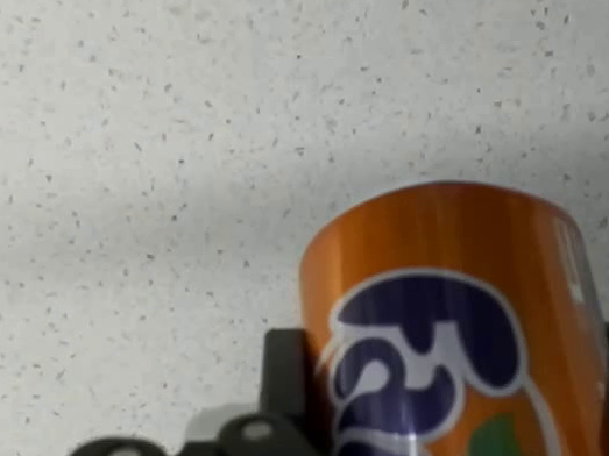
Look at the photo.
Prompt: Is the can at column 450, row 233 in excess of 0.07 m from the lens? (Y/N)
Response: Y

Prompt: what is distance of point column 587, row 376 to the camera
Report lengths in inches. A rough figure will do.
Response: Maybe 5 in.

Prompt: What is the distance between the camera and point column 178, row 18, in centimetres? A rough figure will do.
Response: 31 cm.

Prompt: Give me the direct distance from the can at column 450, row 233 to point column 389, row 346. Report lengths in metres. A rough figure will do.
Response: approx 0.02 m

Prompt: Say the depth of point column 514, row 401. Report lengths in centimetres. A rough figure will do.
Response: It's about 13 cm away.

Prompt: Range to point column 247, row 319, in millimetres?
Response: 345 mm, roughly.

